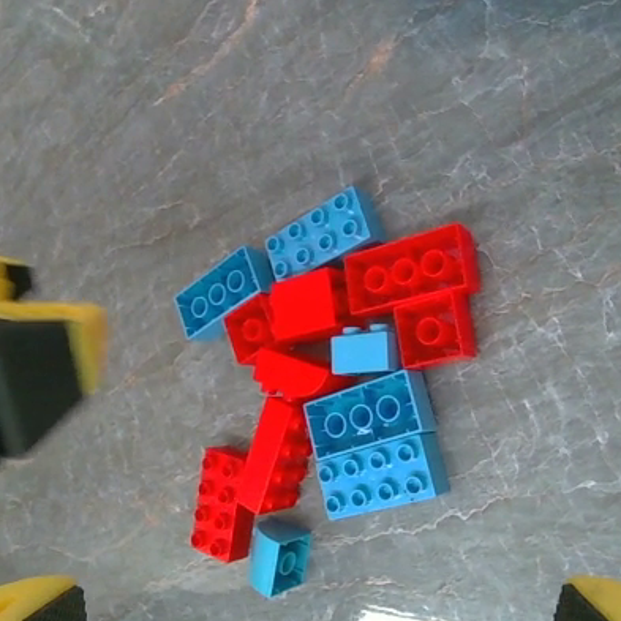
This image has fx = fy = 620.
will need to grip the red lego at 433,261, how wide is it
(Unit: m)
0.030
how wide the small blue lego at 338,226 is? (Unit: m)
0.031
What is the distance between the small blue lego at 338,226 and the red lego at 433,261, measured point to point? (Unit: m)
0.060
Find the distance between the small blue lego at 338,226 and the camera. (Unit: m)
0.334
